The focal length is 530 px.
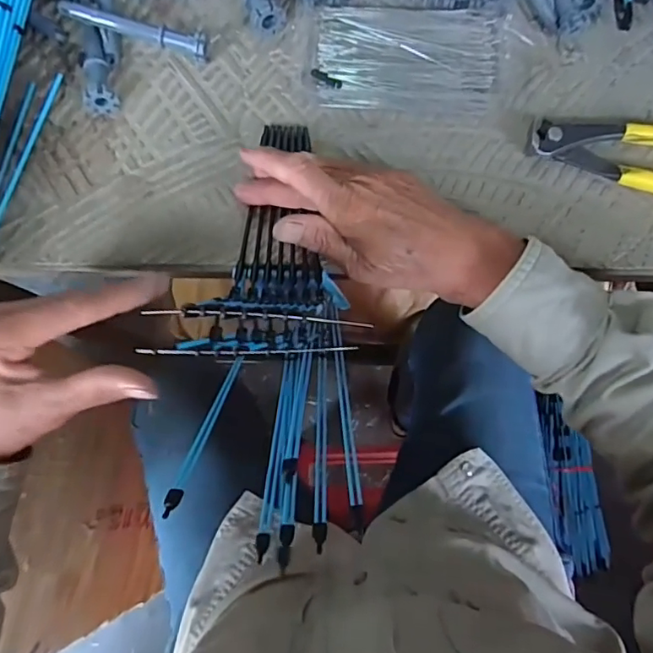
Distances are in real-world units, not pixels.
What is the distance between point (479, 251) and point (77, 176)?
10.52 inches

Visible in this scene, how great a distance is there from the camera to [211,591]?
0.473 m

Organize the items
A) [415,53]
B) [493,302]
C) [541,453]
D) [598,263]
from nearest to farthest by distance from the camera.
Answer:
[493,302], [598,263], [415,53], [541,453]

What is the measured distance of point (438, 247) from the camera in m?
0.300

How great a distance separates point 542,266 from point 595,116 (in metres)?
0.146

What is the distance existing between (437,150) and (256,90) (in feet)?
0.436

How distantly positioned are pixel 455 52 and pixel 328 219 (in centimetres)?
17.2

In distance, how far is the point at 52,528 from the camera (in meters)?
0.594

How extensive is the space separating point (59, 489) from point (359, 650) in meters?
0.470

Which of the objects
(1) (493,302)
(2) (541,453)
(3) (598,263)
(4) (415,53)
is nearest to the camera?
(1) (493,302)

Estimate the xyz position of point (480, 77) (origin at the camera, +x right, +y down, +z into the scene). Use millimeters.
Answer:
(108, -174, 363)

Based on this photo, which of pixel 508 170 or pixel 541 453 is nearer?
pixel 508 170

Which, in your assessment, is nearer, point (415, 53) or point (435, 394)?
point (415, 53)

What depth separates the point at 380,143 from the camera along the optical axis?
360 mm

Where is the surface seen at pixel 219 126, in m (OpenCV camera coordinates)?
(-0.072, -0.137, 0.368)

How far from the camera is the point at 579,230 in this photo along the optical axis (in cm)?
34.2

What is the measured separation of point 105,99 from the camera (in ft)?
1.185

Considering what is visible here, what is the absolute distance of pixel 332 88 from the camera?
0.371 meters

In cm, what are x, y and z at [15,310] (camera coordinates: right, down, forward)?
(-15.2, -0.8, 27.3)

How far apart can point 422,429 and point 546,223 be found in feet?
0.892

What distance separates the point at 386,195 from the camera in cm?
30.0

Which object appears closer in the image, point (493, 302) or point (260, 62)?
point (493, 302)

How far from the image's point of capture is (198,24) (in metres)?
0.388
